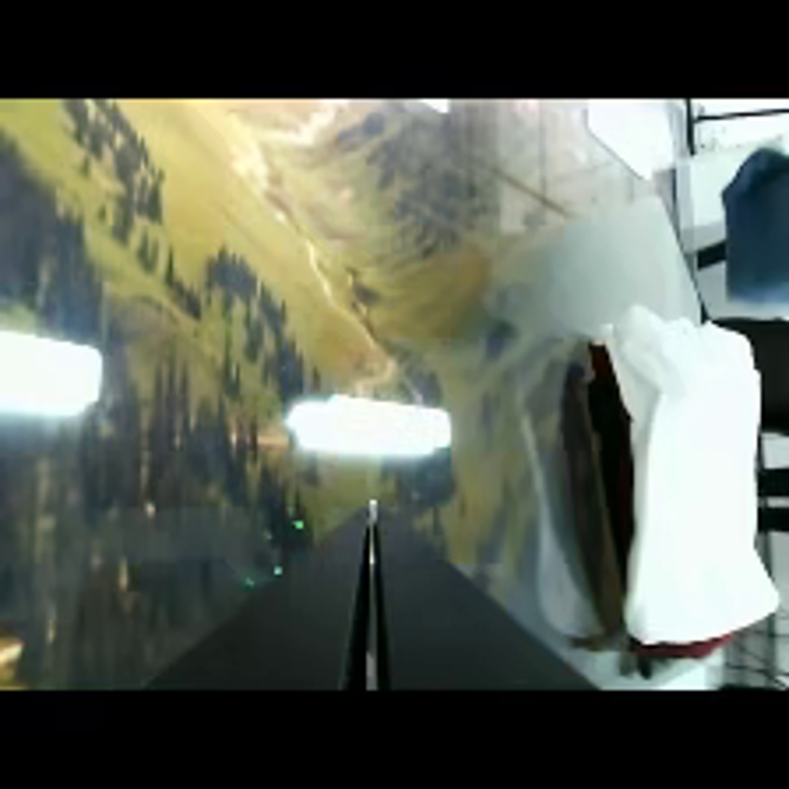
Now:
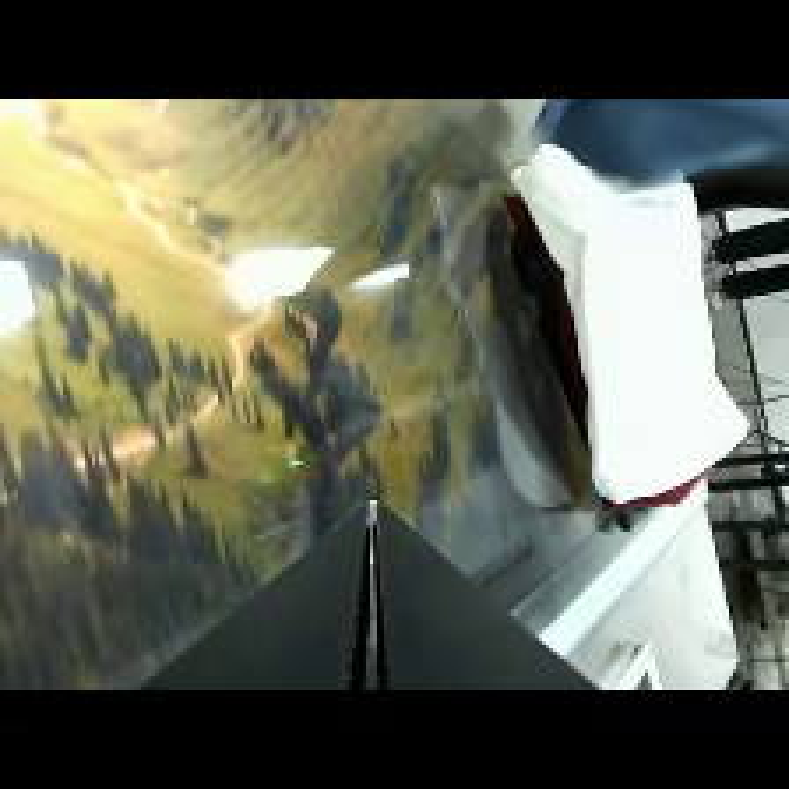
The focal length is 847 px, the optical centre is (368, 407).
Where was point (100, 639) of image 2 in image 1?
[214, 582]
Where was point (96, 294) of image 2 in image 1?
[273, 315]
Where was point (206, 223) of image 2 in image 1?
[359, 291]
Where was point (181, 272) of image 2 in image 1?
[334, 321]
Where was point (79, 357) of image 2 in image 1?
[252, 357]
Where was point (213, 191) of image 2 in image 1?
[368, 269]
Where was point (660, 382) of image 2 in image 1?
[699, 537]
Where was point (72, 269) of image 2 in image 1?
[261, 291]
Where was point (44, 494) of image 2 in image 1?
[203, 450]
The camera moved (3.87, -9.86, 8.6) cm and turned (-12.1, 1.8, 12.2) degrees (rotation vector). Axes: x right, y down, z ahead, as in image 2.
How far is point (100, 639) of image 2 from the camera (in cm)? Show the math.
In image 1: (214, 582)
Lens distortion: small
With the camera's turn undone = (214, 582) rotated by (12.1, -1.8, -12.2) degrees = (212, 433)
Shift in y = 433 - 639 = -206 px
Pixels from centre = 433 - 407 = 26 px
Depth = (focal length · move down - pixels from centre · move ahead) / shift = (847 · (-9.86) - 26 · 8.6) / (-206) = (-8351.42 - 223.6) / (-206) = -8575.02 / (-206) = 41.6 cm
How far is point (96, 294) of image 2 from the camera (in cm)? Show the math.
In image 1: (273, 315)
Lens distortion: small
With the camera's turn undone = (273, 315) rotated by (12.1, -1.8, -12.2) degrees = (203, 154)
Shift in y = 154 - 294 = -140 px
Pixels from centre = 154 - 407 = -253 px
Depth = (focal length · move down - pixels from centre · move ahead) / shift = (847 · (-9.86) - (-253) · 8.6) / (-140) = (-8351.42 - (-2175.8)) / (-140) = -6175.62 / (-140) = 44.1 cm
